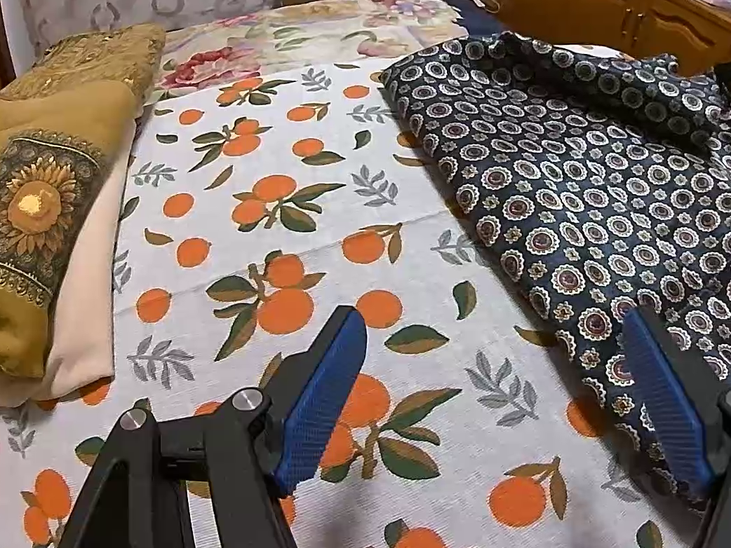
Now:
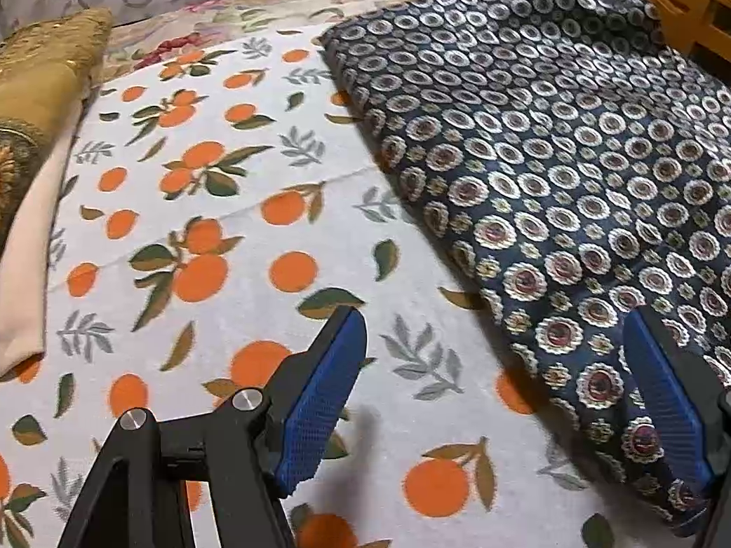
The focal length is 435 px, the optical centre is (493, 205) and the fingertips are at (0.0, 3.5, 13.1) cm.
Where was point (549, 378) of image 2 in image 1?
[617, 406]
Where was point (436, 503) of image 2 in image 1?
[517, 515]
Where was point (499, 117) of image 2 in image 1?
[561, 166]
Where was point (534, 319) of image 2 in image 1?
[603, 357]
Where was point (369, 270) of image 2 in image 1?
[450, 309]
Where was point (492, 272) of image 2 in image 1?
[567, 315]
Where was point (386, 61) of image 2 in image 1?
[451, 108]
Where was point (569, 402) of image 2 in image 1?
[633, 427]
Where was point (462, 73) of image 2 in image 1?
[522, 123]
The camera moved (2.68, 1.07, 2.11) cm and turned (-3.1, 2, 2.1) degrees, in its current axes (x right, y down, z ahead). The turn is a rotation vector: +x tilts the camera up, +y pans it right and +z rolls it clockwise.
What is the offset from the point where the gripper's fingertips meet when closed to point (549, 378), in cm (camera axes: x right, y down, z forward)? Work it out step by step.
Match in image 1: (617, 406)
Lens distortion: too large to triangulate
Depth by eye ≈ 14.3 cm
Right of the camera ≈ 2.0 cm
Down from the camera ≈ 6.0 cm
Offset = (right, down, depth) − fingertips = (2.0, 6.0, 14.3) − (0.0, 3.5, 13.1) = (2.0, 2.5, 1.2) cm
Would closing now pinch that exact spot? no
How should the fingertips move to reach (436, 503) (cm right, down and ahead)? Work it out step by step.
Match in image 1: (517, 515)
Lens distortion: too large to triangulate
Depth by eye ≈ 11.6 cm
Right of the camera ≈ -1.9 cm
Down from the camera ≈ 9.7 cm
Offset = (right, down, depth) − fingertips = (-1.9, 9.7, 11.6) − (0.0, 3.5, 13.1) = (-1.9, 6.2, -1.5) cm
Would closing now pinch that exact spot? no
